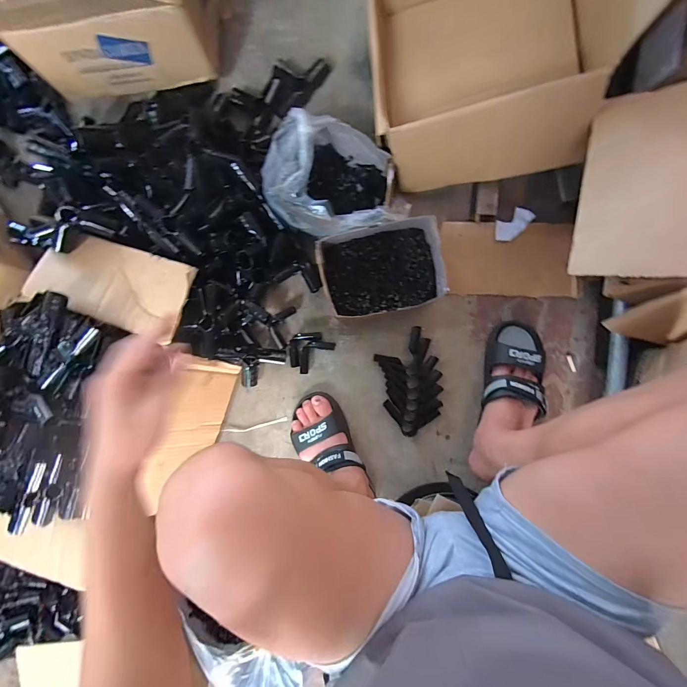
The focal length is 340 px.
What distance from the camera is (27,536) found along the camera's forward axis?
0.670 m

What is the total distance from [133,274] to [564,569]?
0.723 meters

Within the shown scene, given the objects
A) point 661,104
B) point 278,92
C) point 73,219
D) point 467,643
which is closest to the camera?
point 467,643

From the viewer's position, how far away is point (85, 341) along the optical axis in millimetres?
494

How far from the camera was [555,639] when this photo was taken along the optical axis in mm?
290

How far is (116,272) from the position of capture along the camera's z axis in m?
0.574

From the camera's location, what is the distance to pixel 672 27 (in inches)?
19.41

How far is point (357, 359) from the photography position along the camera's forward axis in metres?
0.673

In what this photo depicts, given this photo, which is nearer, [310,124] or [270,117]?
[310,124]

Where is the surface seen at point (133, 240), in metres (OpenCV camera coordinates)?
(-0.379, -0.186, 0.609)

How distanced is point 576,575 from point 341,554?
0.248 metres

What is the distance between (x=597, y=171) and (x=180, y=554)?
27.17 inches

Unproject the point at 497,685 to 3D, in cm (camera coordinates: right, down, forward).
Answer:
(13.3, 29.6, 29.1)

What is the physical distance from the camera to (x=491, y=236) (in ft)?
2.175

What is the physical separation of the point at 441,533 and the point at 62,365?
599 millimetres

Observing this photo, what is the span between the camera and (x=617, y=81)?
580 mm

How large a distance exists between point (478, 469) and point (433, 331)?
0.870 feet

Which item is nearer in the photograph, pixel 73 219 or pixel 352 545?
pixel 352 545

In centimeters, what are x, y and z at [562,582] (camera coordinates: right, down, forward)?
(23.2, 25.3, 35.7)

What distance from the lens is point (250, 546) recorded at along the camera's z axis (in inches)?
10.79

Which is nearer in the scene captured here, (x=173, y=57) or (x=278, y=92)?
(x=173, y=57)

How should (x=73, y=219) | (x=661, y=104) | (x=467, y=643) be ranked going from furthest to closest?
1. (x=73, y=219)
2. (x=661, y=104)
3. (x=467, y=643)

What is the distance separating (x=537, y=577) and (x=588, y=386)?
17.36 inches
